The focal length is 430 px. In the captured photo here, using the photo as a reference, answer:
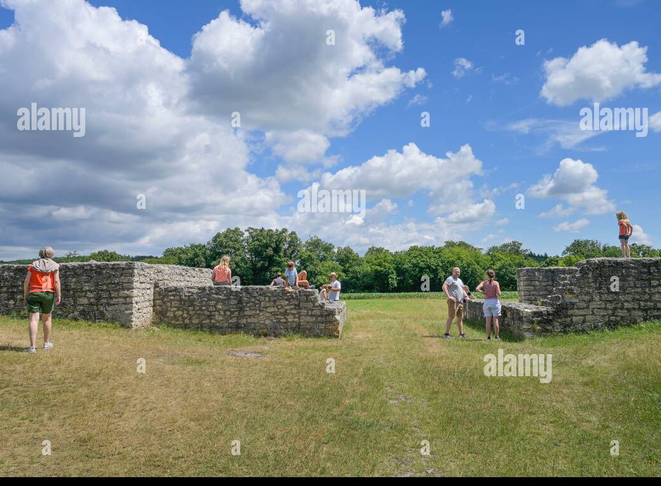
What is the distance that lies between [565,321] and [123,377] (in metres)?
10.5

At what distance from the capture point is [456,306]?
12410 millimetres

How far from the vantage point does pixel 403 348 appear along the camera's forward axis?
10715 millimetres

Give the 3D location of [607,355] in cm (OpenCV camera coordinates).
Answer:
(556, 226, 868)

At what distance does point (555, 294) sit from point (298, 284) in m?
7.83

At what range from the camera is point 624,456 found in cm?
462

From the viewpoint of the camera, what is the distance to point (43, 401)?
5.96 metres

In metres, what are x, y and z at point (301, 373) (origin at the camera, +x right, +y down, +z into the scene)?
(-0.55, 2.49, 8.25)

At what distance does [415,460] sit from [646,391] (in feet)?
13.9

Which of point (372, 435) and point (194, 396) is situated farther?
point (194, 396)

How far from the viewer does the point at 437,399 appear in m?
6.62

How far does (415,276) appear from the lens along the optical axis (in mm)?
62338

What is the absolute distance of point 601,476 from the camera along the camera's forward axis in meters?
4.19

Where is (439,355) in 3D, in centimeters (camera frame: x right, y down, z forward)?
(242, 250, 957)

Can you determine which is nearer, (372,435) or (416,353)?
(372,435)

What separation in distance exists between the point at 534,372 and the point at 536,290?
36.2 feet

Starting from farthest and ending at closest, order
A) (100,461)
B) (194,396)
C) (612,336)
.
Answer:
(612,336)
(194,396)
(100,461)

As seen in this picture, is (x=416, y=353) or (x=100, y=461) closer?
(x=100, y=461)

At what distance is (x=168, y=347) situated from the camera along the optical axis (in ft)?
34.0

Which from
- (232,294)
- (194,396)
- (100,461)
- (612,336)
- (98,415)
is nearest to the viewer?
(100,461)

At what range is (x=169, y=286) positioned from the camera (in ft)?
43.9

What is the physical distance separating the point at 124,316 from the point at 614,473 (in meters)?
11.5

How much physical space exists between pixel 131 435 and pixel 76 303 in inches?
341
